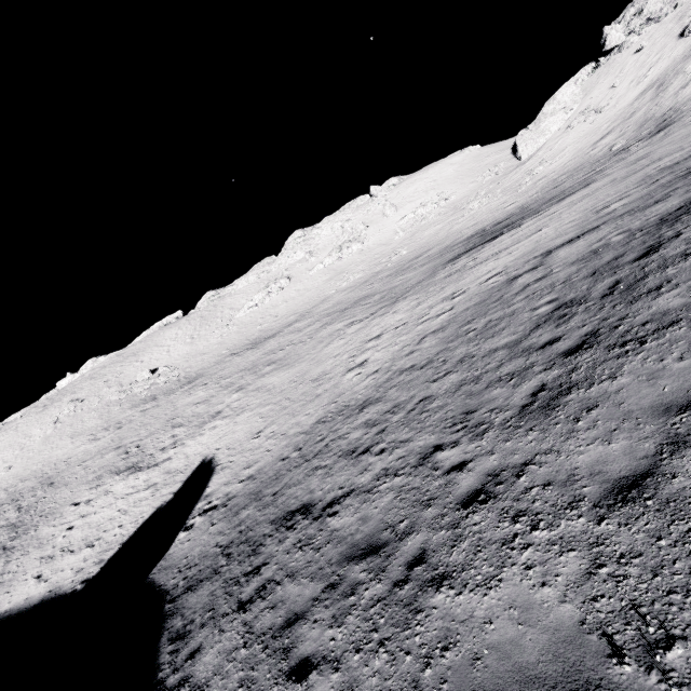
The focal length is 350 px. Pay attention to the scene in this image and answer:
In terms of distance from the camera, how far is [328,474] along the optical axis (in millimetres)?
11039

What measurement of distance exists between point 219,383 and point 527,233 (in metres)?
31.0

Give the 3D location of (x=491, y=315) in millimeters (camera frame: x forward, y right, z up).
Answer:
(12898, 5462, 1108)

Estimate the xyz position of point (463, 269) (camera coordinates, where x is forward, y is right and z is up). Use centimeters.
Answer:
(2284, 782, 503)

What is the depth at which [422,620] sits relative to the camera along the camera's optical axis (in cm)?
459

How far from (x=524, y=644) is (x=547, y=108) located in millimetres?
72874

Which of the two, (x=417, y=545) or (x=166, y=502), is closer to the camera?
(x=417, y=545)

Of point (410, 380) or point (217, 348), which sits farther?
point (217, 348)

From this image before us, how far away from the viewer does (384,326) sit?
23094 mm

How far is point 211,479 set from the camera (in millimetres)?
19359

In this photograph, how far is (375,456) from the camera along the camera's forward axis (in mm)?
9906

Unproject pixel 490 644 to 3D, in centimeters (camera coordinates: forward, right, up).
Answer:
(381, 160, -329)

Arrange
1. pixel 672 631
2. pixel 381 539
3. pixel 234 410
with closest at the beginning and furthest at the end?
pixel 672 631, pixel 381 539, pixel 234 410

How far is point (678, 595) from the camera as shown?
3135mm

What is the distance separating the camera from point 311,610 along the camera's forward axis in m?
6.28

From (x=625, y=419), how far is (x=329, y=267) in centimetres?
6149

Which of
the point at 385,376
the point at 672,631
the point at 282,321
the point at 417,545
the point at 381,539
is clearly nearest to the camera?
the point at 672,631

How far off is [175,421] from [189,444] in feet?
24.0

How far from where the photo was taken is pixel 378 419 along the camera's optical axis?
1207 cm

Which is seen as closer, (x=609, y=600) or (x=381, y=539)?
(x=609, y=600)

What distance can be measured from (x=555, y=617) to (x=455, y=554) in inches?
64.8

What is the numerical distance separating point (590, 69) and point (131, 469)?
79576 mm

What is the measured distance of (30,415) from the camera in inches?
2299
